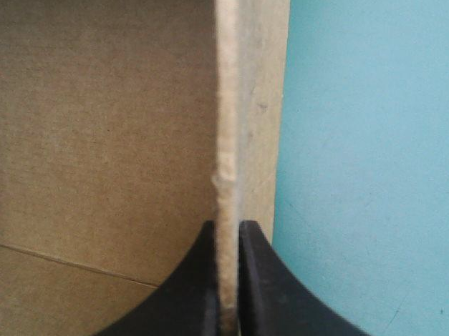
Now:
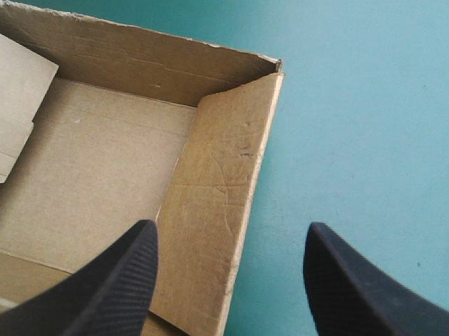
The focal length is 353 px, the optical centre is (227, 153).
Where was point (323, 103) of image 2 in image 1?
[372, 143]
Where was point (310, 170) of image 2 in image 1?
[352, 209]
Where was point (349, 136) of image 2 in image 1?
[395, 179]
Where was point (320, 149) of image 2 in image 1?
[364, 189]
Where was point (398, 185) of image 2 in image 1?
[439, 234]
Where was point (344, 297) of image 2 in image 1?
on the gripper
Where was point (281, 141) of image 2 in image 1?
[327, 178]
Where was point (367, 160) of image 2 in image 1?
[410, 205]
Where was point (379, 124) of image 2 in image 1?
[428, 171]
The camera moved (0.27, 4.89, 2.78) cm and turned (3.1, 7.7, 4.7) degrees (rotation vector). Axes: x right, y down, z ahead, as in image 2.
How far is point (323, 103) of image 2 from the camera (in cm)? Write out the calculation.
In image 1: (372, 143)
Lens distortion: small
With the camera's turn undone = (372, 143) rotated by (-3.1, -7.7, -4.7) degrees = (319, 153)
Parallax in y = 153 - 103 = 50 px
Pixels from centre = 153 - 153 = 0 px
Depth = (focal length · move down - pixels from centre · move ahead) / parallax = (353 · 4.89 - 0 · 2.78) / 50 = (1726.17 - 0) / 50 = 1726.17 / 50 = 34.5 cm
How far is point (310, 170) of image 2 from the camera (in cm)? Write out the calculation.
In image 1: (352, 209)
Lens distortion: small
With the camera's turn undone = (352, 209) rotated by (-3.1, -7.7, -4.7) degrees = (306, 218)
Parallax in y = 218 - 170 = 48 px
Pixels from centre = 218 - 153 = 65 px
Depth = (focal length · move down - pixels from centre · move ahead) / parallax = (353 · 4.89 - 65 · 2.78) / 48 = (1726.17 - 180.7) / 48 = 1545.47 / 48 = 32.2 cm
